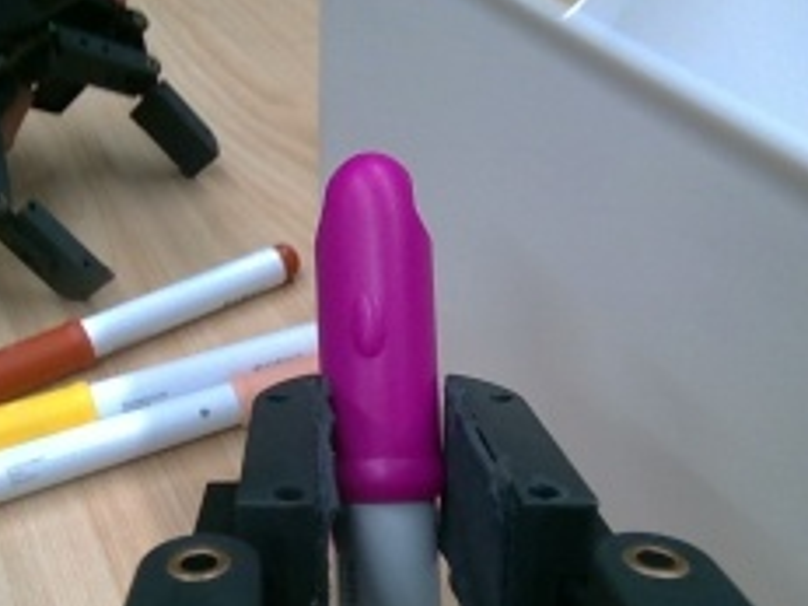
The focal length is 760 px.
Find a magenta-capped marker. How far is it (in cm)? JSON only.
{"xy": [376, 341], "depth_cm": 10.9}
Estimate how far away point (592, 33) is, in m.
0.123
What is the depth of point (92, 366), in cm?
27.2
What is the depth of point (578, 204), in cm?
14.0
